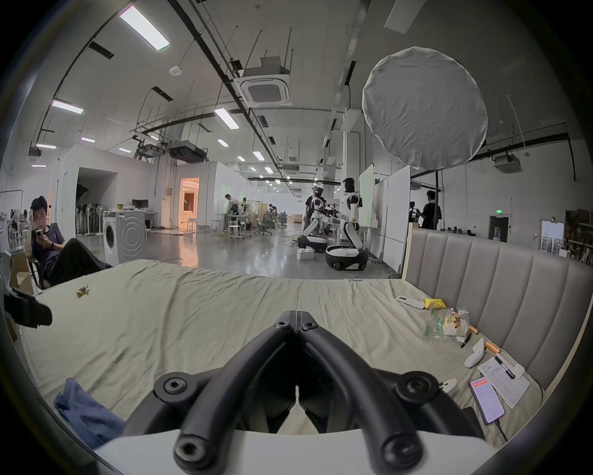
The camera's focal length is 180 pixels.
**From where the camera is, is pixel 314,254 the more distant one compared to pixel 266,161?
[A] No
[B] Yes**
[A]

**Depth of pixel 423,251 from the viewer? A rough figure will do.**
3 ft

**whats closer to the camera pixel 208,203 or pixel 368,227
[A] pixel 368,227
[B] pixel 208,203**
[A]

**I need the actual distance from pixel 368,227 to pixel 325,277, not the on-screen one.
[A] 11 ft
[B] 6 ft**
[B]

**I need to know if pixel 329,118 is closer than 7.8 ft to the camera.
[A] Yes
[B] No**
[B]

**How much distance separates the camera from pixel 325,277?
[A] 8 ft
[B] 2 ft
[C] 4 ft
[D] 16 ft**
[A]

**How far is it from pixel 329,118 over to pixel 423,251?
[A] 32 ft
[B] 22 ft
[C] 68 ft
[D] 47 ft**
[B]

